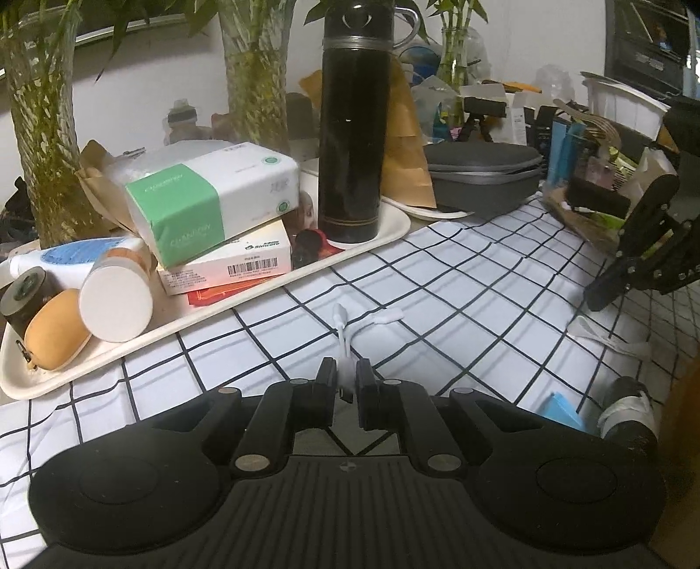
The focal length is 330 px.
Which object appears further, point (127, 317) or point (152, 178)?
point (152, 178)

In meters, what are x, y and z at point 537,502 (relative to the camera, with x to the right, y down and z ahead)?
(0.035, 0.039, 0.043)

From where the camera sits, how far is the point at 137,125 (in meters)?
0.618

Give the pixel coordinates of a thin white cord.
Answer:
(347, 351)

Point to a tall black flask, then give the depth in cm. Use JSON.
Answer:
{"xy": [355, 131], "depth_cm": 26.4}

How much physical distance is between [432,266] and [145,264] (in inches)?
9.71

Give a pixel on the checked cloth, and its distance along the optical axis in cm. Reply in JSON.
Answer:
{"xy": [460, 280], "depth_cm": 27.7}

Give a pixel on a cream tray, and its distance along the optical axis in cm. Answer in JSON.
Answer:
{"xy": [131, 346], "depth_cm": 18.2}

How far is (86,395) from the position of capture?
155 millimetres

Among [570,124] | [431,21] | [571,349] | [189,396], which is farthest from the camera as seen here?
[431,21]

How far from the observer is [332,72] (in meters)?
0.236

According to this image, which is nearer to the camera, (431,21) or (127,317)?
(127,317)

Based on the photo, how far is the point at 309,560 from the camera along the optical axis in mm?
36

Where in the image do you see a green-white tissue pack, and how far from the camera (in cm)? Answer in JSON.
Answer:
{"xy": [210, 201], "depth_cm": 21.3}

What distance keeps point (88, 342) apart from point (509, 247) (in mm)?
407

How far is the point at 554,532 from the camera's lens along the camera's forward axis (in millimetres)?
35

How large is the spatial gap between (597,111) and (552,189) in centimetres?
33.9

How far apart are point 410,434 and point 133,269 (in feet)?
0.623

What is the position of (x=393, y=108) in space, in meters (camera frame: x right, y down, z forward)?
(0.050, -0.196, 0.307)

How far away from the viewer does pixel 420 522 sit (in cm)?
4.4

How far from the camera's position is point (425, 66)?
0.850 meters

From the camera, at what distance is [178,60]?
1.958 ft
